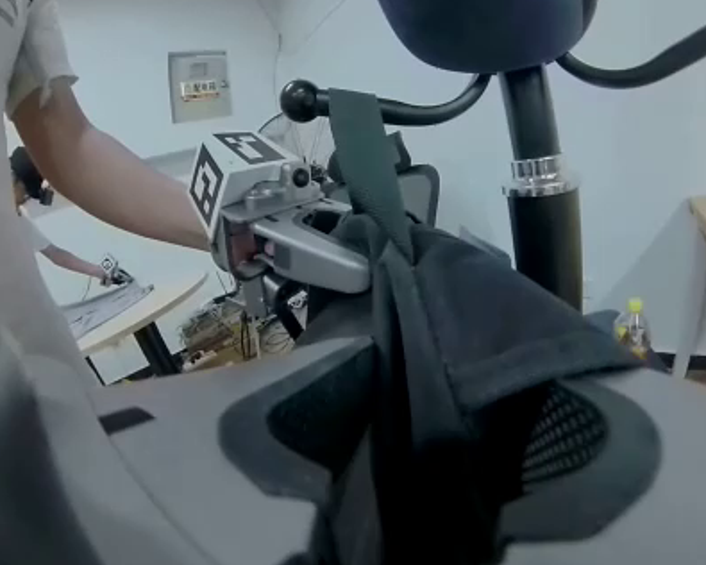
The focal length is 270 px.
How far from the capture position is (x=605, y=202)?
663 mm

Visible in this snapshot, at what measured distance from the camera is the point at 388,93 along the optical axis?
121.9 cm

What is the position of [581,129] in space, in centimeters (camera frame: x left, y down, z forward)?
(-78.1, -50.8, 60.5)

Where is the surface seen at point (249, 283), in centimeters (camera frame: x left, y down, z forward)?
(9.4, 0.3, 25.8)

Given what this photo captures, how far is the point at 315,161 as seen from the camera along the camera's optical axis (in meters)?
1.465

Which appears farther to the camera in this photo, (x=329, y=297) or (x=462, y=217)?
(x=462, y=217)

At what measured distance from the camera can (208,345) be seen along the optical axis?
6.429 ft

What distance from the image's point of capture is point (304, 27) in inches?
59.77

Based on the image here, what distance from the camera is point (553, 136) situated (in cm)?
11.5

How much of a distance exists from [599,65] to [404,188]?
0.870m

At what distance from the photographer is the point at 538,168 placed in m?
0.125

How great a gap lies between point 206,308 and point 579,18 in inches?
89.03

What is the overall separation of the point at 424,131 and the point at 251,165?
3.974 feet

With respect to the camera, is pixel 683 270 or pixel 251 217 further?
pixel 683 270

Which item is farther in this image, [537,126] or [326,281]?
[326,281]

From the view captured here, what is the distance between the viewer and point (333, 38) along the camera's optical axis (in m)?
1.351

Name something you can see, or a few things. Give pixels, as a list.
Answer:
- strap (354,160)
